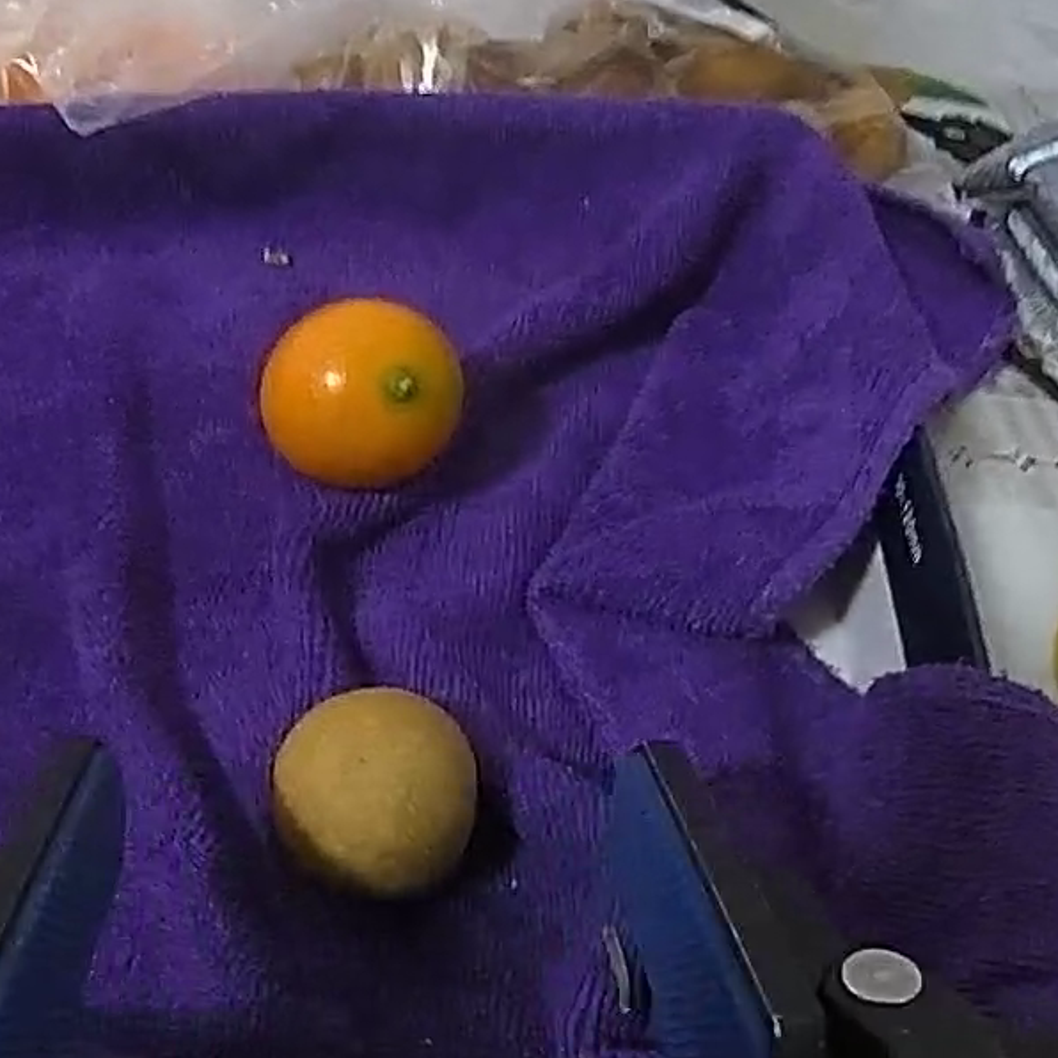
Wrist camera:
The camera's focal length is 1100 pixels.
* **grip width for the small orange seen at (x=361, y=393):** 0.033 metres
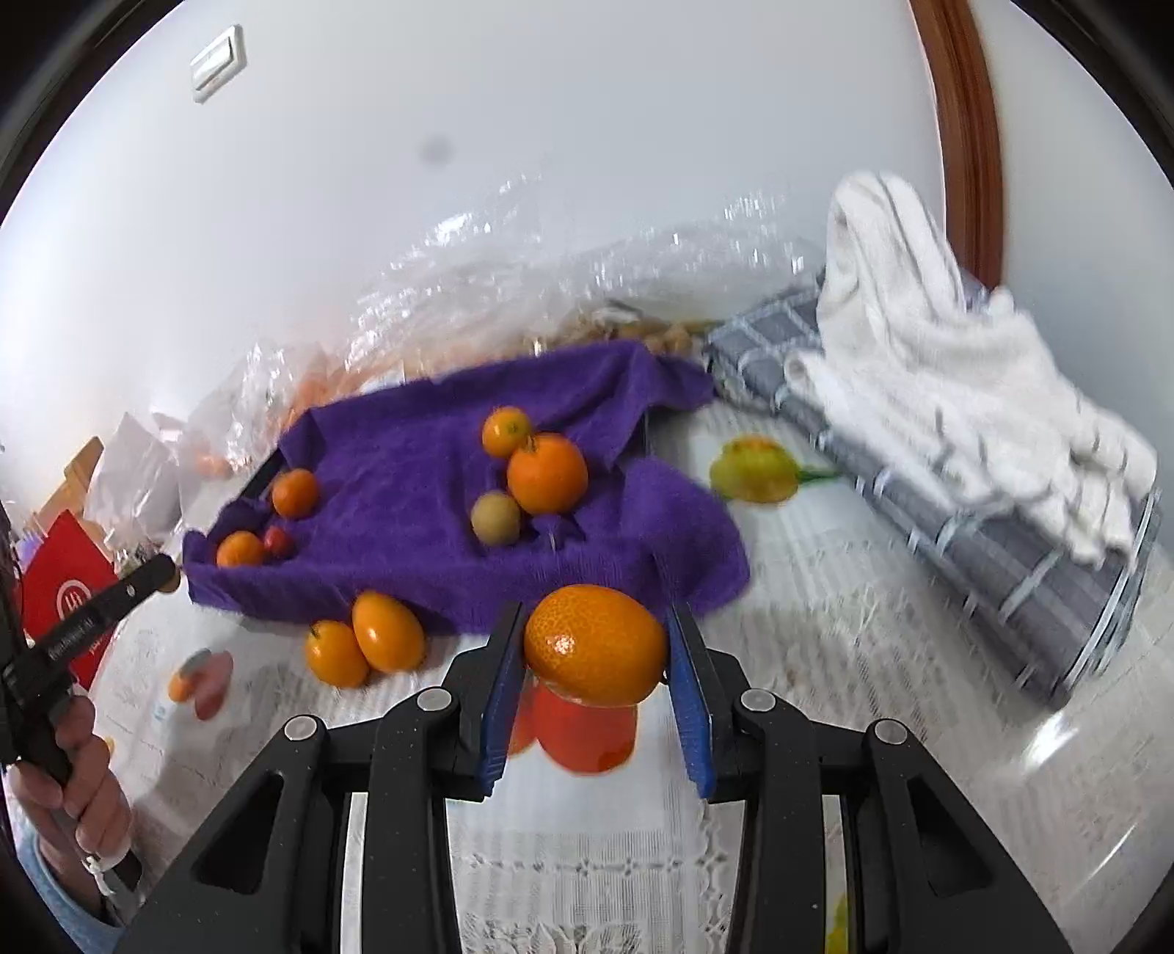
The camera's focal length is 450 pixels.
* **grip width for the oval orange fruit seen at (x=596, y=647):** 0.034 metres
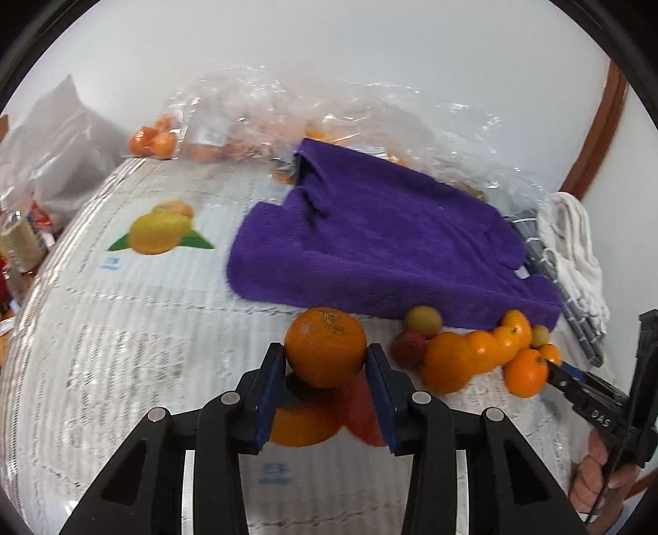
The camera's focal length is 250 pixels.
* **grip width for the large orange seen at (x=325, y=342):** 0.037 metres
